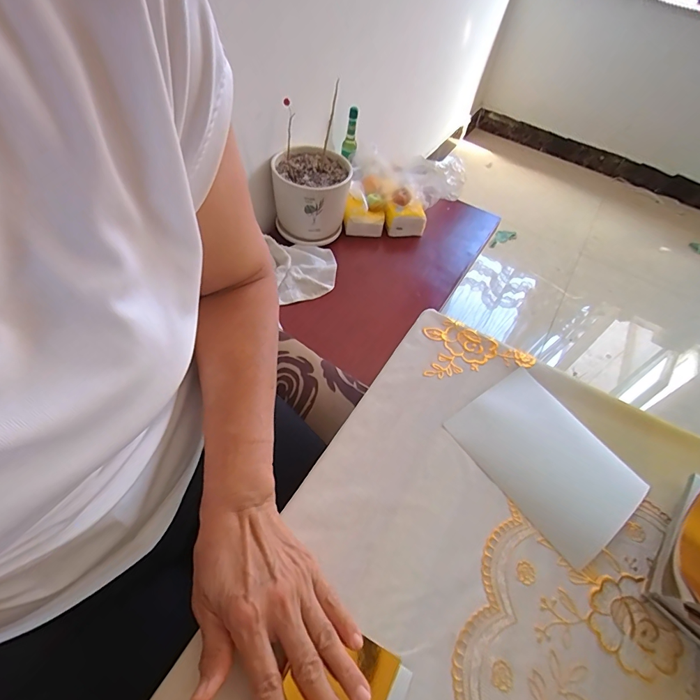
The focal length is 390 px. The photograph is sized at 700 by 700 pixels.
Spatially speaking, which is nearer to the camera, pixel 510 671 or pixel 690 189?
pixel 510 671

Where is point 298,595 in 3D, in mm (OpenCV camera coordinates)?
(-39, 182, 288)

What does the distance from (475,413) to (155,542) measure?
13.43 inches

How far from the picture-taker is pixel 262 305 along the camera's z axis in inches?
14.79

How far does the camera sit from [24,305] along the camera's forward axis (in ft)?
0.575

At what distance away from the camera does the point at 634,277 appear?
129.6 centimetres

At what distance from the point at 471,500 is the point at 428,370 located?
0.495 ft

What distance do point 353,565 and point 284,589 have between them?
0.240ft

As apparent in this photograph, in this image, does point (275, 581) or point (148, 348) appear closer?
point (148, 348)

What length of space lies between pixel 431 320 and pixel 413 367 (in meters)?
0.085

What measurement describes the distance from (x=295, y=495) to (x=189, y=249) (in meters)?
0.241

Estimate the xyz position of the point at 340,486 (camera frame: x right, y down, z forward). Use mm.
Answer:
(-9, 131, 373)

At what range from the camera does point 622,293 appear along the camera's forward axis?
130.5 centimetres

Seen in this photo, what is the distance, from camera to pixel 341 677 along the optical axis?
0.276 meters

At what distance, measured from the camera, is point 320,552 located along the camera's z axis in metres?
0.337

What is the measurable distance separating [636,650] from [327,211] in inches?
31.72

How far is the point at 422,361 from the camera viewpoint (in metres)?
0.469

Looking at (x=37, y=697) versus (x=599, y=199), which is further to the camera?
(x=599, y=199)

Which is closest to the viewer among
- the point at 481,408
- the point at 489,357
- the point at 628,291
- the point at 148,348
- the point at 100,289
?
the point at 100,289

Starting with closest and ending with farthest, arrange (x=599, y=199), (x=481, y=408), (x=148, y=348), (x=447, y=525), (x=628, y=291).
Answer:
(x=148, y=348), (x=447, y=525), (x=481, y=408), (x=628, y=291), (x=599, y=199)

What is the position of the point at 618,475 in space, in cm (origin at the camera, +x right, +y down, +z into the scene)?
(27.1, 12.7, 39.2)

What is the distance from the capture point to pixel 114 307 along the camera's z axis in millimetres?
202

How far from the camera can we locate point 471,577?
0.334 m
